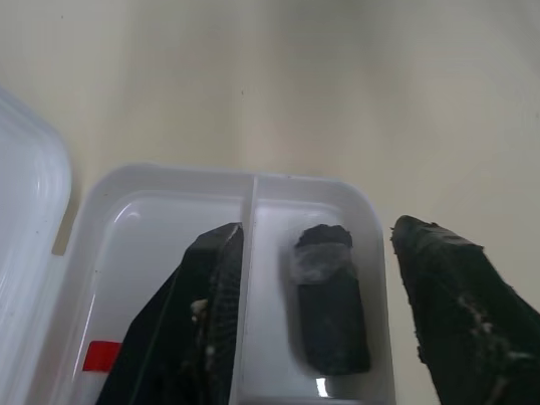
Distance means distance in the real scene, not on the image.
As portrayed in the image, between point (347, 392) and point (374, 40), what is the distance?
0.452 ft

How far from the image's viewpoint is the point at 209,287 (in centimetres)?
7.5

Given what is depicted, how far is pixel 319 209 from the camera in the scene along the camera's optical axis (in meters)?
0.130

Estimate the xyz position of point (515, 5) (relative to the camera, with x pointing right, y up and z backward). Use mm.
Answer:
(117, 94, -182)

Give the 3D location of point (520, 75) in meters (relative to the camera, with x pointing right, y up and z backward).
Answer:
(0.107, 0.054, -0.163)

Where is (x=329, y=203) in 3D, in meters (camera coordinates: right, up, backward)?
(0.020, 0.000, -0.130)

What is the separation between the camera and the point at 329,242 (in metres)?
0.112

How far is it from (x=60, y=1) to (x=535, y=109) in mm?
202

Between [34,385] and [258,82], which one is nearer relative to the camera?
[34,385]

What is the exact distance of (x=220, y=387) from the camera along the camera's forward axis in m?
0.075

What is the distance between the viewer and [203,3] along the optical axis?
172 millimetres

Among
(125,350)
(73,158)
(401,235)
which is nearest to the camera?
(125,350)

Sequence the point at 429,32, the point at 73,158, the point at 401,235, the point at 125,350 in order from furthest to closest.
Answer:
the point at 429,32, the point at 73,158, the point at 401,235, the point at 125,350

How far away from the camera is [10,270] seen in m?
0.114

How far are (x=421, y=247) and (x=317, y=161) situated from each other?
2.26 inches

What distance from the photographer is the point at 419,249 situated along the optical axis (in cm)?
9.2

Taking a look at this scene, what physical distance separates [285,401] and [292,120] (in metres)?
0.094

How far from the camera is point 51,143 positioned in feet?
0.433

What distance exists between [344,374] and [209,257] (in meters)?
0.047

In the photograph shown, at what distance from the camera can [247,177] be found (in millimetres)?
126

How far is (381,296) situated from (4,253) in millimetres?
109

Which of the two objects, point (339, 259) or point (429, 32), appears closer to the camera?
point (339, 259)
